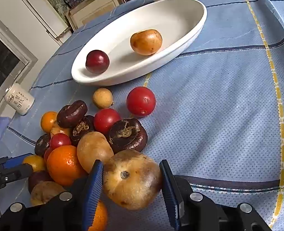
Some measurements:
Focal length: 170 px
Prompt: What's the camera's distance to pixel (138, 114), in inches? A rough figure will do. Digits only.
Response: 7

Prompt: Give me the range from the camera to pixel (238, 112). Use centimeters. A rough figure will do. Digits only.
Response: 14

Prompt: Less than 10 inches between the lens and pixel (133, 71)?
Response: Yes

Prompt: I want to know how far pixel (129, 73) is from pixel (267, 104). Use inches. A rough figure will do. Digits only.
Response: 6

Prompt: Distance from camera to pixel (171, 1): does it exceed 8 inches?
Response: Yes

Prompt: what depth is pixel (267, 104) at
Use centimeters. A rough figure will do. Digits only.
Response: 13

